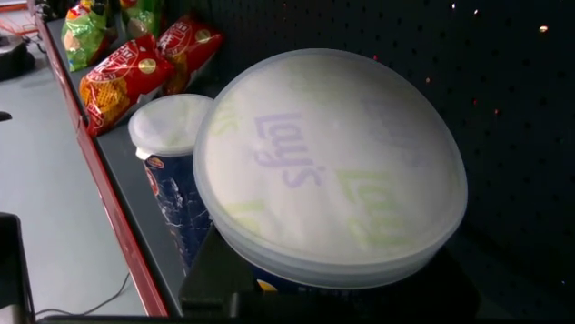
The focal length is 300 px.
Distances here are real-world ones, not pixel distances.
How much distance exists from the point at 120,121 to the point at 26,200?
1571 mm

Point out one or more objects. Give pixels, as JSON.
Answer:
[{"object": "lid", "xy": [328, 167]}]

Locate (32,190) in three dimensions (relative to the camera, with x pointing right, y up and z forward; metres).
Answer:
(-1.467, -0.164, 1.680)

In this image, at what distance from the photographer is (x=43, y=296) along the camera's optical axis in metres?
1.278

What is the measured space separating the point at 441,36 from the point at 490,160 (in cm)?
13.5

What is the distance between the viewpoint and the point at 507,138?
28.3 centimetres

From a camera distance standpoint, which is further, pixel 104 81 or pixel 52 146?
pixel 52 146

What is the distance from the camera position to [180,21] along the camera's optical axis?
0.630 m

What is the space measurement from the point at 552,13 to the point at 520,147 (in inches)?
4.46

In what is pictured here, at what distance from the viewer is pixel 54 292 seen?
128.6 cm

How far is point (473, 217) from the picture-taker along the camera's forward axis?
0.339 m

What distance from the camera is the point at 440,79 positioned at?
0.311 meters

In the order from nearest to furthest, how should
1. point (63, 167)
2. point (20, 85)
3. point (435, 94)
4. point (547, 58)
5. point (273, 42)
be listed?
point (547, 58) < point (435, 94) < point (273, 42) < point (63, 167) < point (20, 85)

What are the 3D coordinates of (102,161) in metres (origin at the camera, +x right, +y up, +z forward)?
(-0.318, 0.001, 0.503)

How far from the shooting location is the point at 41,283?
131.5 cm

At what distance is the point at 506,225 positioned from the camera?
1.028 ft

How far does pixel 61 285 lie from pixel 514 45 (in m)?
1.726

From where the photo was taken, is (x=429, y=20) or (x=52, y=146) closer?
(x=429, y=20)
